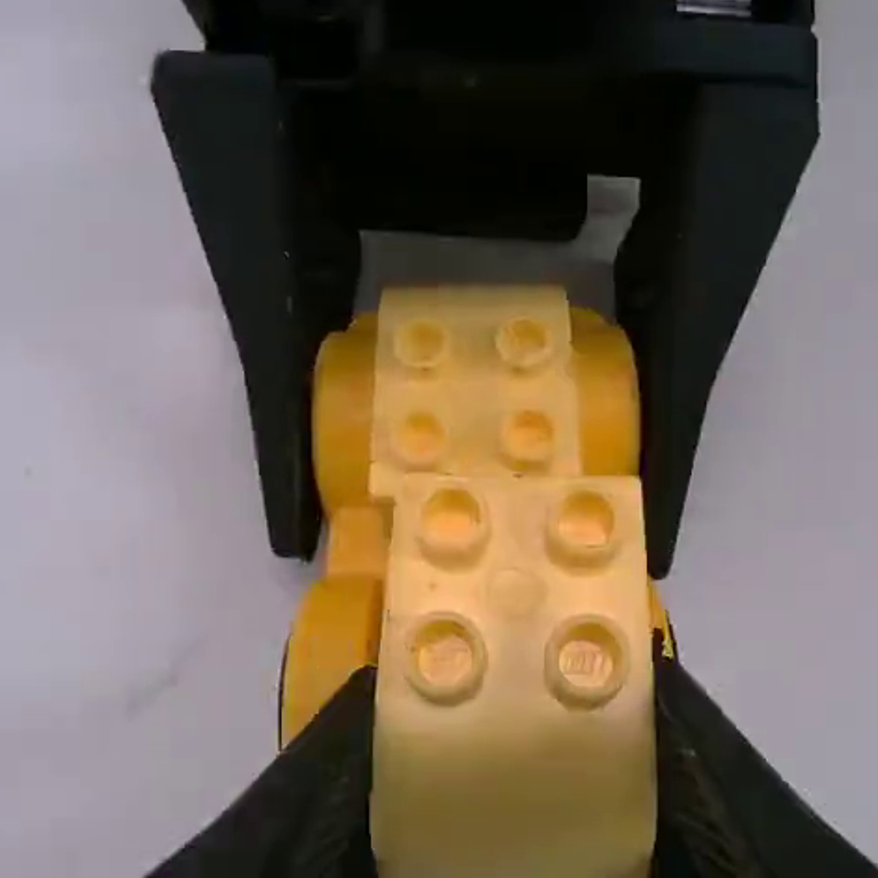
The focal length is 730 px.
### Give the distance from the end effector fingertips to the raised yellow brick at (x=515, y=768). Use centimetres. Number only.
1.6

